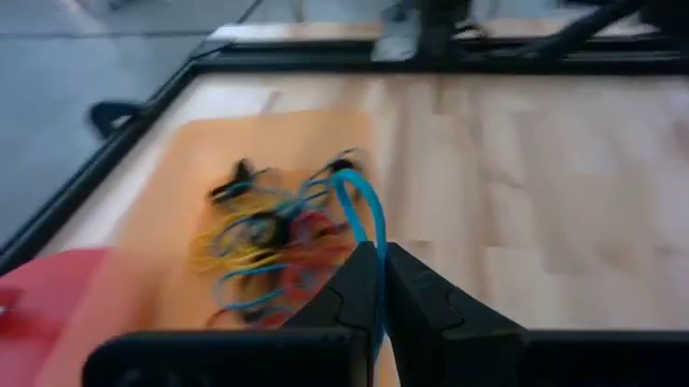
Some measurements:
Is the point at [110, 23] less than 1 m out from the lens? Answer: No.
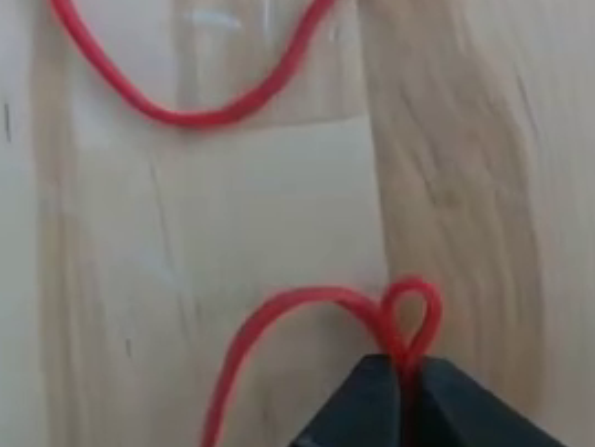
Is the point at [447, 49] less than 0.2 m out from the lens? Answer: Yes.
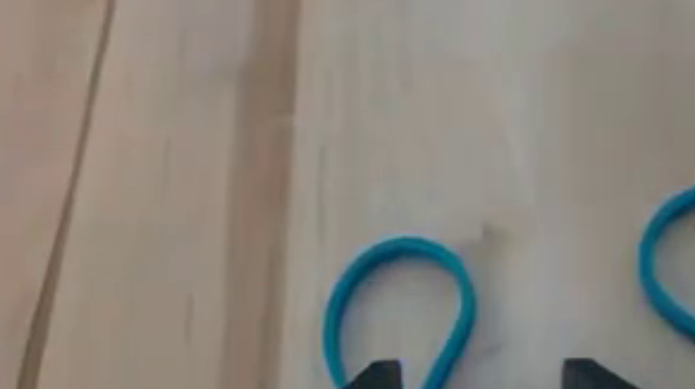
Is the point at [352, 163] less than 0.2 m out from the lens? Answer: Yes.
